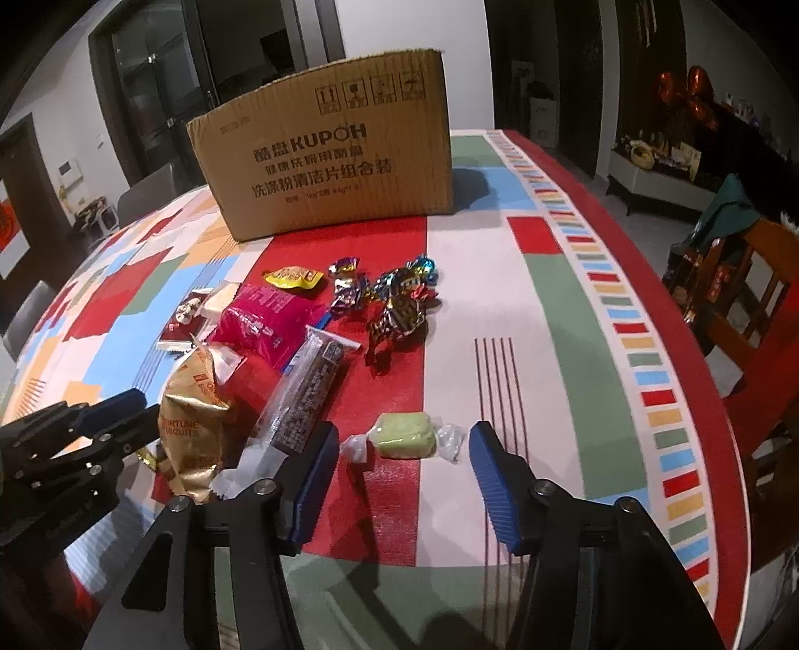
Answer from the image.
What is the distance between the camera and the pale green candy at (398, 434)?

The camera is 12.6 centimetres from the pale green candy at (398, 434).

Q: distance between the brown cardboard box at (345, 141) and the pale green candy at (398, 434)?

~22.0 centimetres

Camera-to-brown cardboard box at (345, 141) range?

20.5 centimetres from the camera.

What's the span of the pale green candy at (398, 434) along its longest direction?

That's around 2.8 centimetres.

